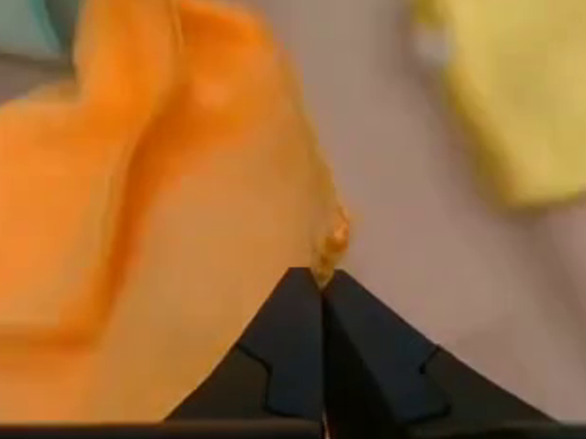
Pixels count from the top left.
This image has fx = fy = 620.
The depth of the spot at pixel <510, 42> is 0.340 m.
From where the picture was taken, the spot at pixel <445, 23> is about 0.339 m away.
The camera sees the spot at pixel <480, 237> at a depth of 0.313 m.
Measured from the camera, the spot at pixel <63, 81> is 0.327 m away.
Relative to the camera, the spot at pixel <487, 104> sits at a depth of 0.323 m.
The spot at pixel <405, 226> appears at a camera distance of 0.312 m.
